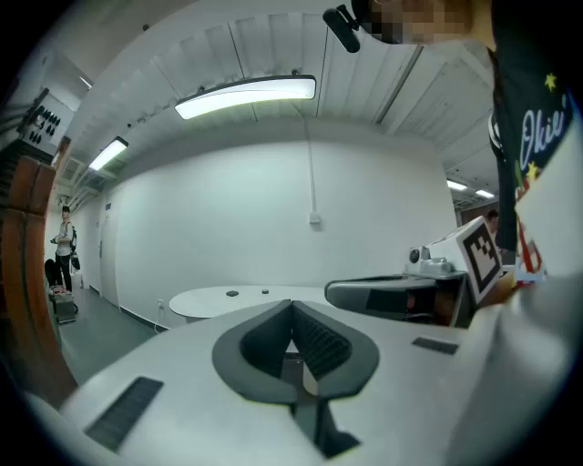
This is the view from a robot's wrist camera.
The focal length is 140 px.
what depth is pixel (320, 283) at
114.5 centimeters.
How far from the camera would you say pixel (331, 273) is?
115.2 centimeters.
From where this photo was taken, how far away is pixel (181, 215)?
127.2 centimeters.
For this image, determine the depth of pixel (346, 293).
12.4 centimeters.
